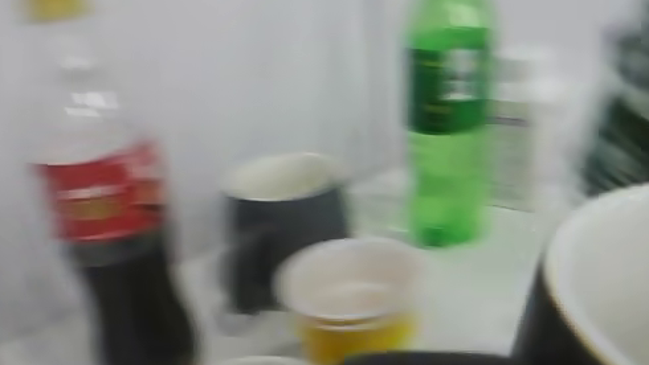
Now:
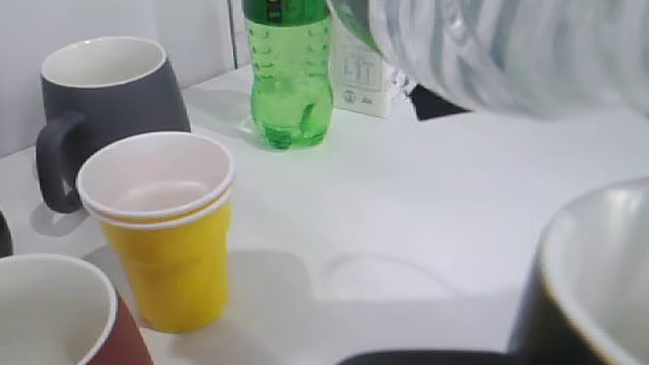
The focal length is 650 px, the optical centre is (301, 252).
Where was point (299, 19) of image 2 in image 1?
[461, 127]
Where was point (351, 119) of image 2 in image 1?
[501, 215]
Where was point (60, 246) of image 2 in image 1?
[245, 346]
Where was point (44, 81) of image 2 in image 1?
[230, 196]
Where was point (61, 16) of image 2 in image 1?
[236, 137]
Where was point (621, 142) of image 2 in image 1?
out of view
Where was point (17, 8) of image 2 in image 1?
[201, 133]
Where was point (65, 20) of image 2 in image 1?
[239, 140]
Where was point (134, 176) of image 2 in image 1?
[327, 281]
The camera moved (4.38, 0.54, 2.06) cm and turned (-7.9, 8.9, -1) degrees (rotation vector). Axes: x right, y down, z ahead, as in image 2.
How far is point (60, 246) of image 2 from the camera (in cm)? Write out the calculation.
Same point in image 1: (245, 346)
Lens distortion: small
With the camera's turn undone = (245, 346) rotated by (7.9, -8.9, 1) degrees = (141, 255)
Disparity in x = 141 - 60 = 81 px
Pixels from centre = 141 - 301 = -160 px
Depth = (focal length × move right - pixels from centre × move ahead) / disparity = (650 × 4.38 - (-160) × 2.06) / 81 = (2847 - (-329.6)) / 81 = 3176.6 / 81 = 39.2 cm
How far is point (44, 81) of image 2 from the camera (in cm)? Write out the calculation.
Same point in image 1: (230, 196)
Lens distortion: small
With the camera's turn undone = (230, 196) rotated by (7.9, -8.9, 1) degrees = (124, 99)
Disparity in x = 124 - 44 = 80 px
Pixels from centre = 124 - 301 = -177 px
Depth = (focal length × move right - pixels from centre × move ahead) / disparity = (650 × 4.38 - (-177) × 2.06) / 80 = (2847 - (-364.62)) / 80 = 3211.62 / 80 = 40.1 cm
